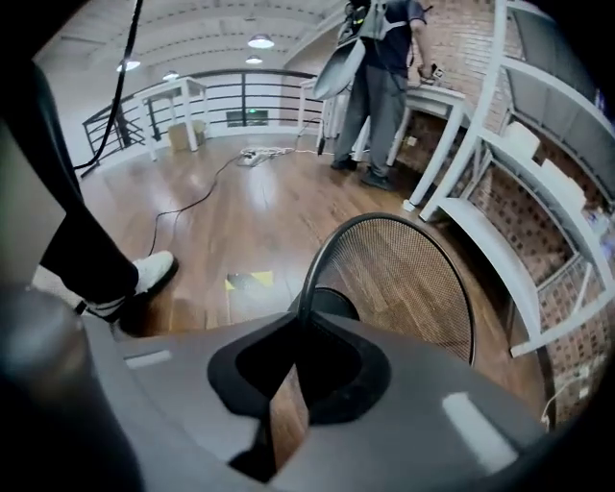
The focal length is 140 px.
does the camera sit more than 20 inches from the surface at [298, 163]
yes
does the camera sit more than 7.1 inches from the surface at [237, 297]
yes
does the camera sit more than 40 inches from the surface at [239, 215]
no
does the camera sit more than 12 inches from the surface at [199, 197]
yes
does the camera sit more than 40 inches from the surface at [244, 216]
no
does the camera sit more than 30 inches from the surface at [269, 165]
yes
